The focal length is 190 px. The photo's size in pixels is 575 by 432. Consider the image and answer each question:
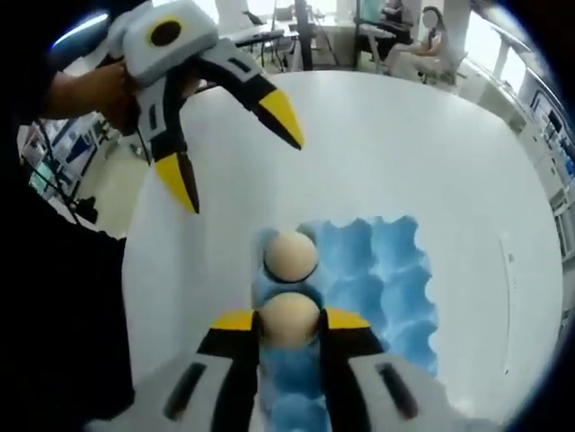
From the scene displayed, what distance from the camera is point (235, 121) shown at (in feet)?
0.915

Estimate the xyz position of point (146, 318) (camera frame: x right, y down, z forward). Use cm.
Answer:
(-17.4, 11.7, 15.9)

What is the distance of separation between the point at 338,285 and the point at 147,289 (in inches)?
8.61

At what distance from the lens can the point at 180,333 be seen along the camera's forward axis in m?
0.152

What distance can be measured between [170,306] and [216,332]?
0.475 feet

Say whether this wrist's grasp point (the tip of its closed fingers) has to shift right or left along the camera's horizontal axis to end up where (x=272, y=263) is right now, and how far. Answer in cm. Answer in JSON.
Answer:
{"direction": "left", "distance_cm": 2.4}

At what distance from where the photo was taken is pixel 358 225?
0.154 m

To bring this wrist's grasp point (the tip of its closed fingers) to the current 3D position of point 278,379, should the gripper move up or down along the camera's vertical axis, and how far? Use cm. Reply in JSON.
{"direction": "down", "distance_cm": 6.4}

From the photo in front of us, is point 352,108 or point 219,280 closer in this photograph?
point 219,280

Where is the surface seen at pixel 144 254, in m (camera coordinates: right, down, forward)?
(-0.194, 0.043, 0.194)

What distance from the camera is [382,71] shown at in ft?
3.943

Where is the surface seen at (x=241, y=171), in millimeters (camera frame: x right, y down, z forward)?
(-61, -64, 228)

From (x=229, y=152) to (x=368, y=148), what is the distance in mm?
192

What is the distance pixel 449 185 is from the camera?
0.190m

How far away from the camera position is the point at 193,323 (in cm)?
15.6

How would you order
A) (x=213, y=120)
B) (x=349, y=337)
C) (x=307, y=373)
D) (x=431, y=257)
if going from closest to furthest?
(x=349, y=337) < (x=307, y=373) < (x=431, y=257) < (x=213, y=120)

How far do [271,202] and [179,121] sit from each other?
0.415 ft

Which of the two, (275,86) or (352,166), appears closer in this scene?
(275,86)

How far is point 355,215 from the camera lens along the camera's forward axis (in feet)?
0.615

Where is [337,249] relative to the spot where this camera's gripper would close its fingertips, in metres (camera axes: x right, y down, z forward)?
(0.029, -0.032, 0.026)

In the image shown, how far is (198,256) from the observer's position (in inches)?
7.32

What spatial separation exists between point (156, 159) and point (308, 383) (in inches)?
7.85

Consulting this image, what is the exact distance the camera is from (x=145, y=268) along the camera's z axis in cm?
18.6

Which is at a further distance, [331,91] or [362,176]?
[331,91]

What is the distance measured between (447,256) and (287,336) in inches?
7.53

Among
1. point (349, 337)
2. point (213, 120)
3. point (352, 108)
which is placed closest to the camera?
point (349, 337)

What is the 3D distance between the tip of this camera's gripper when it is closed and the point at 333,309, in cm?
2.7
